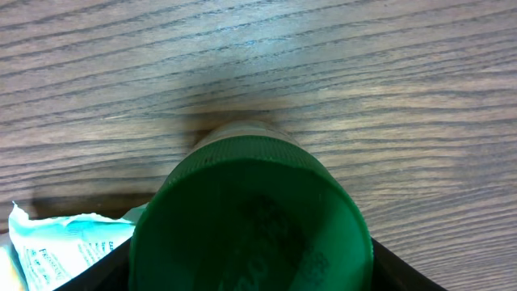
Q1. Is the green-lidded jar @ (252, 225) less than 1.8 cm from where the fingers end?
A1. No

